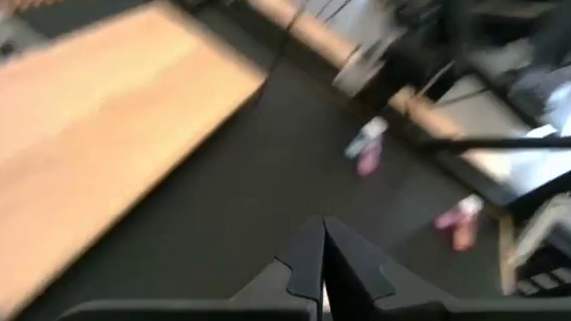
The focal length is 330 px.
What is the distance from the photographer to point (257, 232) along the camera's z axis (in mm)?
396

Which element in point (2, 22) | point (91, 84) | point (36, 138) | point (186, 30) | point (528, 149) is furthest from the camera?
point (2, 22)

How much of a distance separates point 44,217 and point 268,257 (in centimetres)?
22.1

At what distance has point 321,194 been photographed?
0.473m

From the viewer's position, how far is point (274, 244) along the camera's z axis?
15.63 inches

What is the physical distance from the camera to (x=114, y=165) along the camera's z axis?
0.324 m

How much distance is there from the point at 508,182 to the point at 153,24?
732 mm

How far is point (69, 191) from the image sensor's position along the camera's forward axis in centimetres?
29.2

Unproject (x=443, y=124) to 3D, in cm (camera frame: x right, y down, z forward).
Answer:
(34.6, -7.8, 71.8)

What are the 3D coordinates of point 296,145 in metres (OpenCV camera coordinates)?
(0.017, -0.023, 0.509)

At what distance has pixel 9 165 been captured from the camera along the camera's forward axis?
11.17 inches

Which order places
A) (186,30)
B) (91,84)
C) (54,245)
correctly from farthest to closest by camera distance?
1. (186,30)
2. (91,84)
3. (54,245)

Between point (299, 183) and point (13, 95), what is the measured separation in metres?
0.331

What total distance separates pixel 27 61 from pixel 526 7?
1.530 feet

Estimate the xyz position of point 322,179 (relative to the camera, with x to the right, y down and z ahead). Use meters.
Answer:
(0.055, 0.029, 0.490)

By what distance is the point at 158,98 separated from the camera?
0.394 meters

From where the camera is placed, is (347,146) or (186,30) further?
(347,146)

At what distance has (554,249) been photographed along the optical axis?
631mm

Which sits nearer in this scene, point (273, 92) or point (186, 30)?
point (186, 30)

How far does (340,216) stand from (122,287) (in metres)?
0.282

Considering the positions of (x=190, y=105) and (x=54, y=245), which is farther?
(x=190, y=105)

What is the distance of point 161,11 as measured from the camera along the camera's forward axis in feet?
1.592

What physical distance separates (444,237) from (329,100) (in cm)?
30.8
